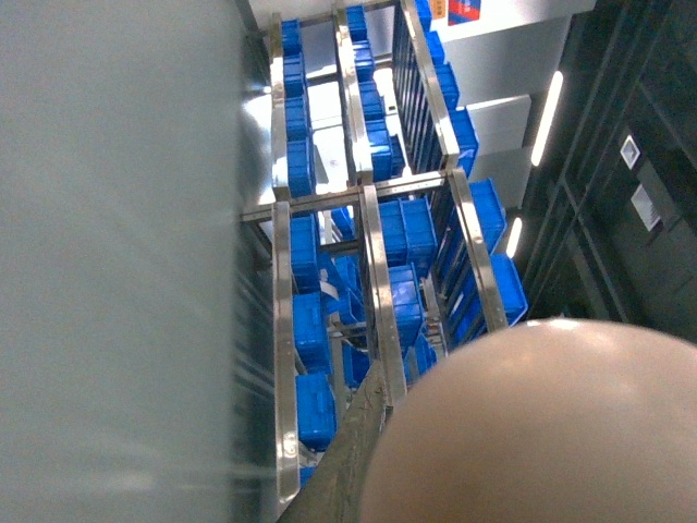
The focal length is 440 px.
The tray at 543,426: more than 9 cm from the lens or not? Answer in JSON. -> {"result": false}
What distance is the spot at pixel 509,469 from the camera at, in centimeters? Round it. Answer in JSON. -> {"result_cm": 7}
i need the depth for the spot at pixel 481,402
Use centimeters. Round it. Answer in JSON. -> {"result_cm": 8}
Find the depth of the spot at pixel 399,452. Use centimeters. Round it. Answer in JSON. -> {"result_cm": 8}
